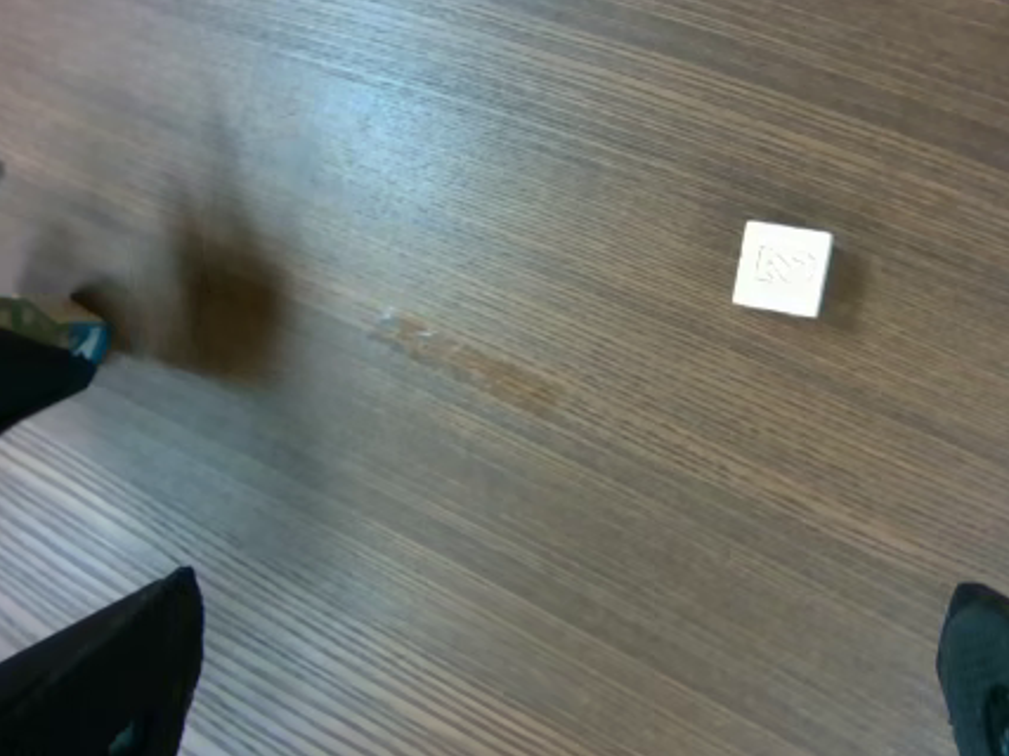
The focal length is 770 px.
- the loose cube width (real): 3cm
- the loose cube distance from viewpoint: 28cm
